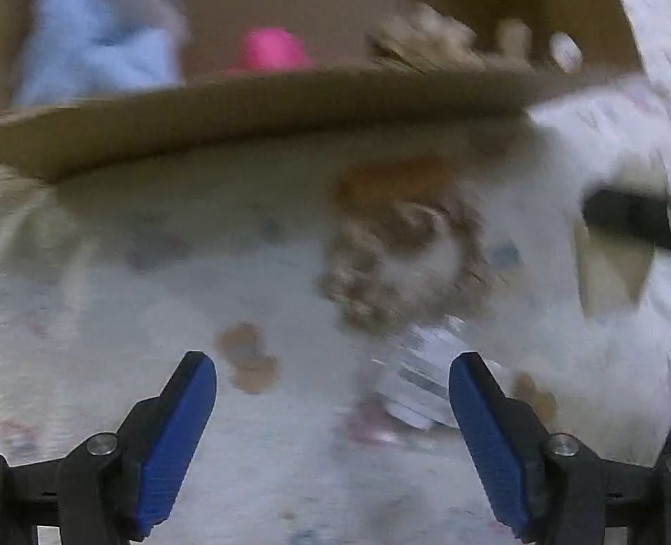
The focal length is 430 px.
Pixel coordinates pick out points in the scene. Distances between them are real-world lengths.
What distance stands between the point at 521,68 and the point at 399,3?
123mm

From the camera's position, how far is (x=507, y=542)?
0.440 feet

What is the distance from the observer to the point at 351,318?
17.5cm

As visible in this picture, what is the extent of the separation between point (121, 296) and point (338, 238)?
0.09 meters

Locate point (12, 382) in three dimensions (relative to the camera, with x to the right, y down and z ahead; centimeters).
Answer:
(-13.1, 4.7, 13.5)

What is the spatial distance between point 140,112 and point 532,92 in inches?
6.53

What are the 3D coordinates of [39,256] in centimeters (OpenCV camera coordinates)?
(-12.0, -0.4, 14.5)

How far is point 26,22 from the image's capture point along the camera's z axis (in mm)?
131

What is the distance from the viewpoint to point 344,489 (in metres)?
0.15

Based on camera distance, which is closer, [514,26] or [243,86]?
[243,86]

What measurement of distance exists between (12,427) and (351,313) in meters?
0.15

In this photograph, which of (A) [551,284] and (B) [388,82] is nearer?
(B) [388,82]

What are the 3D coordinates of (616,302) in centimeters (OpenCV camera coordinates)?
(10.5, 1.3, 13.5)

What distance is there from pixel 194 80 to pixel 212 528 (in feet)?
0.49

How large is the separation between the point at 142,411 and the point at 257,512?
0.08m

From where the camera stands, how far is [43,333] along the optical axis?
141mm

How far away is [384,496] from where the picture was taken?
14.8cm

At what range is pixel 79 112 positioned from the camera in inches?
3.74

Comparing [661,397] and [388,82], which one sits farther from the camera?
[661,397]

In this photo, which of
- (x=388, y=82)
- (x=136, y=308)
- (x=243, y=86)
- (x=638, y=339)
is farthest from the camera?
(x=638, y=339)

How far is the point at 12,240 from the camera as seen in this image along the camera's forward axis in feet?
0.46

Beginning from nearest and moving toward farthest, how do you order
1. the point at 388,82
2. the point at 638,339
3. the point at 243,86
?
1. the point at 243,86
2. the point at 388,82
3. the point at 638,339

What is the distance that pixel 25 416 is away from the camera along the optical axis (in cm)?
13.4
